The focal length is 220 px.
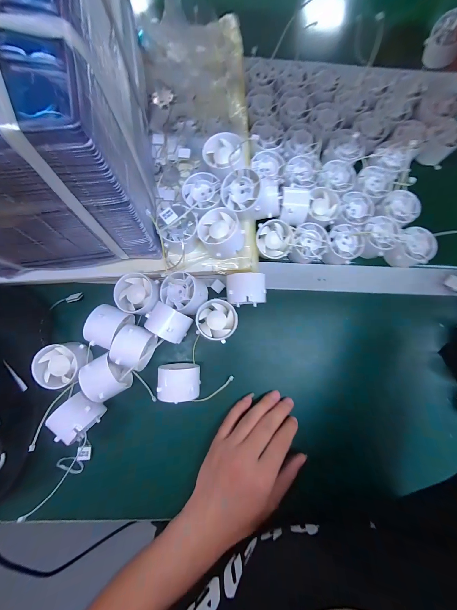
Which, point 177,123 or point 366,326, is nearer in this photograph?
point 177,123

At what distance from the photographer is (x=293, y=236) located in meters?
0.305

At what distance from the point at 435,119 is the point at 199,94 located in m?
0.356

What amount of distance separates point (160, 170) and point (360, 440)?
56.6 cm

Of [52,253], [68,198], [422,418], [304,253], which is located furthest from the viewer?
[422,418]

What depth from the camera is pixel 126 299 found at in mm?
282

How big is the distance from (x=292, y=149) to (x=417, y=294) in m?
0.298

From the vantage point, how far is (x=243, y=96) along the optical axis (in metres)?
0.324

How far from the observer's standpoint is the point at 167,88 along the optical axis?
0.329 metres

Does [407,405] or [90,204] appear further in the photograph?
[407,405]

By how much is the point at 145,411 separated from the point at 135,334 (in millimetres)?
153

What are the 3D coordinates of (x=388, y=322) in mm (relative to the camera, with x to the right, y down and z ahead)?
(293, 32, 410)

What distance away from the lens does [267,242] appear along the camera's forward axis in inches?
12.06

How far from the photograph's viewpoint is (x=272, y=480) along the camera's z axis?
0.778 feet

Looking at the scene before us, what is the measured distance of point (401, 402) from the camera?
0.379 m

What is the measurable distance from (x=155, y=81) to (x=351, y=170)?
315 millimetres

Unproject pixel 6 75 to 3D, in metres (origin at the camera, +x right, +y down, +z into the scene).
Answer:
(-0.114, -0.118, 0.115)

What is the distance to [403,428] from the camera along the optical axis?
14.56 inches

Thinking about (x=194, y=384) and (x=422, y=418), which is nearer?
(x=194, y=384)

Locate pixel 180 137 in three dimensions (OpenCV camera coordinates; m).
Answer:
(-0.068, -0.237, 0.318)

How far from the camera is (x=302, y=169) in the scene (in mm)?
319

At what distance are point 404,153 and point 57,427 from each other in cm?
57.0

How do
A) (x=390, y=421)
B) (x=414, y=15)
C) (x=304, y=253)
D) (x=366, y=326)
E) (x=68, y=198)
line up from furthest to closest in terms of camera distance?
(x=414, y=15) > (x=366, y=326) > (x=390, y=421) > (x=304, y=253) > (x=68, y=198)
